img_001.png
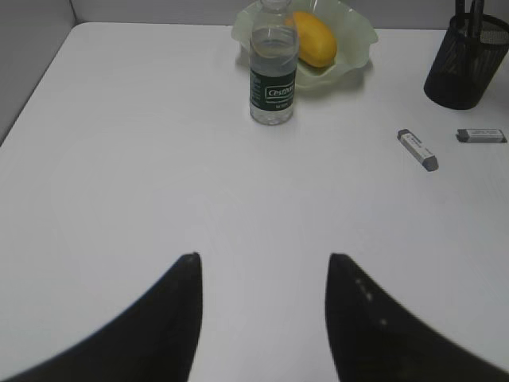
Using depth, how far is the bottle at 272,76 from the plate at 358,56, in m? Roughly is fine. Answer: 0.18 m.
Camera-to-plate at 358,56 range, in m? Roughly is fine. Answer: 0.57 m.
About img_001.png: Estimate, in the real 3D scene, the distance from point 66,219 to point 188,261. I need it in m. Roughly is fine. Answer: 0.35 m.
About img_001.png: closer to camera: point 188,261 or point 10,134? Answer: Point 188,261.
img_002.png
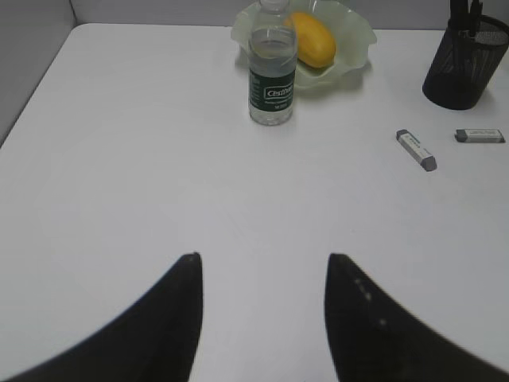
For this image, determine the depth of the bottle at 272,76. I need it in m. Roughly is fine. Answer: 0.46 m.
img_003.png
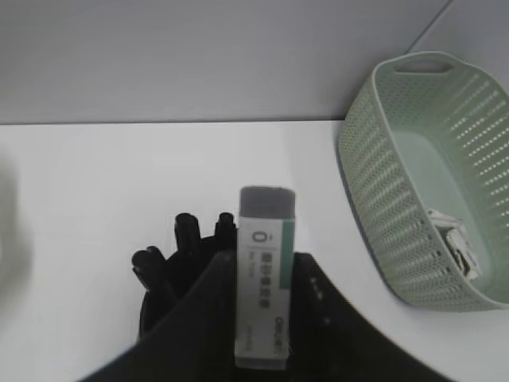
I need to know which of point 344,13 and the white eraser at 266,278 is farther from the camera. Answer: Point 344,13.
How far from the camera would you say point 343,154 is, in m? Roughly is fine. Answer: 0.37 m.
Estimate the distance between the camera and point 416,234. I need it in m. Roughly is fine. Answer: 0.27 m.
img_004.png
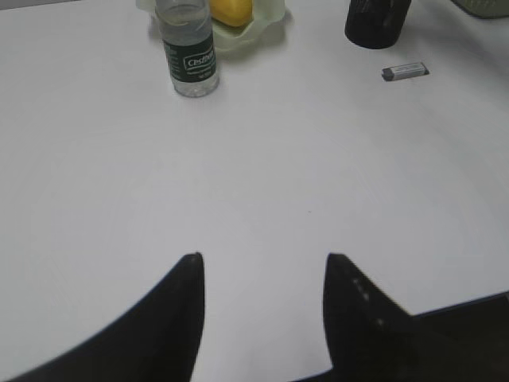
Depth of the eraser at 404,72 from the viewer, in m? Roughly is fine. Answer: 0.51 m.
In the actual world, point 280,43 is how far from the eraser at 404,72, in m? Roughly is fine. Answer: 0.17 m.
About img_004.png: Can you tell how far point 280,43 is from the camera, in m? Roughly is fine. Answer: 0.56 m.
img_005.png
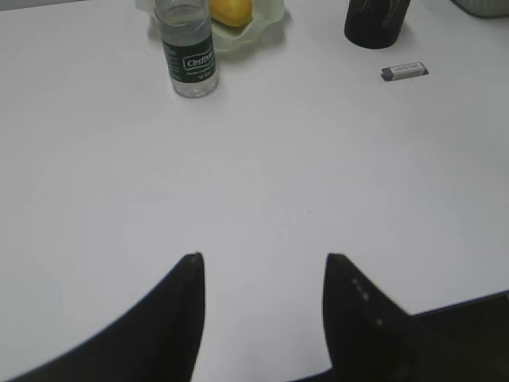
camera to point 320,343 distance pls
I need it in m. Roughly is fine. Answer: 0.32 m.
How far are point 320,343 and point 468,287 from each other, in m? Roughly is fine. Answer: 0.14 m.
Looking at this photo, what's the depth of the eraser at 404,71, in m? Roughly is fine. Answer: 0.51 m.
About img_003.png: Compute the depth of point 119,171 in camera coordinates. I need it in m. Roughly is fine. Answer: 0.31 m.
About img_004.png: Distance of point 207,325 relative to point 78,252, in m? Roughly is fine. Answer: 0.14 m.
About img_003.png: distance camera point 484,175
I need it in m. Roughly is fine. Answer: 0.38 m.
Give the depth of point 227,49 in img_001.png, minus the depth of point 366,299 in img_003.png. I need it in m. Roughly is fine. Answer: 0.32 m.
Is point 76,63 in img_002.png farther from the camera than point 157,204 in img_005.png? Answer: Yes.
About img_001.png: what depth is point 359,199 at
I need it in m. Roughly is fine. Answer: 0.44 m.
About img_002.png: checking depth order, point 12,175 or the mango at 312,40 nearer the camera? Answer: Point 12,175.
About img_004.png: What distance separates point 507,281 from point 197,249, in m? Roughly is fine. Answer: 0.28 m.
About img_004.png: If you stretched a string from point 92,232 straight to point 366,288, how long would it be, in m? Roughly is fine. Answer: 0.34 m.
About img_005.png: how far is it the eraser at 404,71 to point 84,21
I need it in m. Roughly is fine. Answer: 0.46 m.
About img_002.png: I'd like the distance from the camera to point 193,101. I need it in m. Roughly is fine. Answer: 0.55 m.
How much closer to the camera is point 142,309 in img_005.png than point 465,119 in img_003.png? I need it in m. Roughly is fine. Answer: 0.29 m.
